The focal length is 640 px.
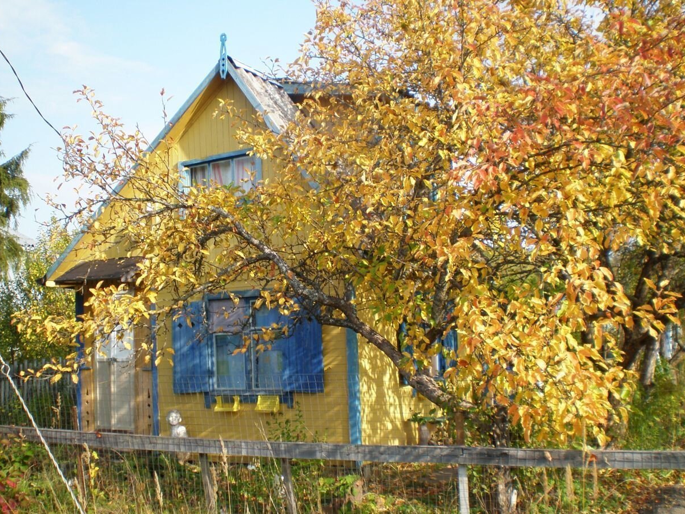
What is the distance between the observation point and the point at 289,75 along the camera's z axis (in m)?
8.28

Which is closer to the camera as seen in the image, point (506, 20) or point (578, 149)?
point (578, 149)

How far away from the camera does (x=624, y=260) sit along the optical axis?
28.0 feet

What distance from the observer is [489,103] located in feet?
14.4

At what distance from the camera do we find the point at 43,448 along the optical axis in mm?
6947

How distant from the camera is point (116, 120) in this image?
6.53 meters

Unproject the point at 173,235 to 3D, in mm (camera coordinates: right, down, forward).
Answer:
(-1644, -214, 6298)

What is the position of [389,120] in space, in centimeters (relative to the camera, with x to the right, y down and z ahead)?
(43, -126, 593)

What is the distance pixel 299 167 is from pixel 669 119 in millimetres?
3430

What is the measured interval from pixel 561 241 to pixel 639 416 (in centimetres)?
420

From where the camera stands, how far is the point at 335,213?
6439 mm

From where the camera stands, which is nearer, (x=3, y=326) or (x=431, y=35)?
(x=431, y=35)

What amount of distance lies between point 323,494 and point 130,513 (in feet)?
5.59

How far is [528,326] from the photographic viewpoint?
12.7 ft

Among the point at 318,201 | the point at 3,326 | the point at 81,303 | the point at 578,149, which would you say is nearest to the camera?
the point at 578,149

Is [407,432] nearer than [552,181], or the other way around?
[552,181]

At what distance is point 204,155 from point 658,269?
22.5ft

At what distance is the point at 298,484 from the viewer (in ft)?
18.7

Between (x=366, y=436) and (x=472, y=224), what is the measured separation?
15.6ft

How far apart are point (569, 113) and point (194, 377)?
704cm

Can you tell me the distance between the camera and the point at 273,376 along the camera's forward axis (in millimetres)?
9177

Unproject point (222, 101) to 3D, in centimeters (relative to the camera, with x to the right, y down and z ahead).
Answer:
(-140, -181, 752)

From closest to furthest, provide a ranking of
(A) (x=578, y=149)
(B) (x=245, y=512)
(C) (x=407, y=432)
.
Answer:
(A) (x=578, y=149) < (B) (x=245, y=512) < (C) (x=407, y=432)
